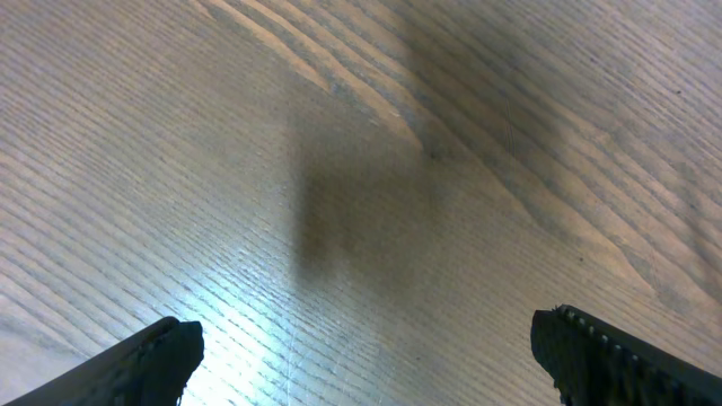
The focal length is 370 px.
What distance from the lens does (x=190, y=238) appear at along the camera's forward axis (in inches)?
7.44

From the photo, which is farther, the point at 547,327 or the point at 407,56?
the point at 407,56

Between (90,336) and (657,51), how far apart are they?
1.167 feet

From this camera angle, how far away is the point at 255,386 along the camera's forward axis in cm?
18.6

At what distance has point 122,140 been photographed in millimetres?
190

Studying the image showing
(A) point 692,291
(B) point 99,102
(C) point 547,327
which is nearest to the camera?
(C) point 547,327

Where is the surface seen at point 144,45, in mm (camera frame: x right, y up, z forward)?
(-117, 85, 194)

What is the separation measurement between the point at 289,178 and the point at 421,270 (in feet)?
0.28

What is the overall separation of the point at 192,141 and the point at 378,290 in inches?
4.97

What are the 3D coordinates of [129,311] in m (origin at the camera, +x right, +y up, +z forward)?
(-0.119, -0.055, 0.184)

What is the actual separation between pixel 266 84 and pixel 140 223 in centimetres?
9.8

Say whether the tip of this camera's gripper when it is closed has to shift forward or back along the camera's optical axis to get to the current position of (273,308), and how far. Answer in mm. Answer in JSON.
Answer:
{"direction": "forward", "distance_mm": 95}

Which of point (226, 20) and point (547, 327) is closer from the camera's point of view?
point (547, 327)

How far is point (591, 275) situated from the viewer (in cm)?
20.6

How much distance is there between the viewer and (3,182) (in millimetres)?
183

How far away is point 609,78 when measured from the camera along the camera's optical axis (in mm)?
217

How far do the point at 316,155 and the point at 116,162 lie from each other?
103 millimetres

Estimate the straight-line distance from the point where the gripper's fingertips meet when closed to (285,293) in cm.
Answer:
10.5

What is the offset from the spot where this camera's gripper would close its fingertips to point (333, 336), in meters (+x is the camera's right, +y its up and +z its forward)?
(-0.015, -0.036, 0.096)

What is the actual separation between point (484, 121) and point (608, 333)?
152 mm

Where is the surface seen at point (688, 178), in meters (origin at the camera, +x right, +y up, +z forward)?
(0.194, 0.015, 0.216)

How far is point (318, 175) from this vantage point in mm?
197

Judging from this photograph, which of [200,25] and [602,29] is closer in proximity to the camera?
[200,25]

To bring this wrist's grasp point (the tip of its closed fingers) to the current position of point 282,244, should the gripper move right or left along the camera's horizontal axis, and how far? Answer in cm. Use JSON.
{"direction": "left", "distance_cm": 4.2}

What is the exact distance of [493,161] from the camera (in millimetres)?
207

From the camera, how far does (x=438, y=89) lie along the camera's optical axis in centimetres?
20.7

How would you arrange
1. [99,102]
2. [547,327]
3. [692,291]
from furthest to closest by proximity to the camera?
[692,291]
[99,102]
[547,327]
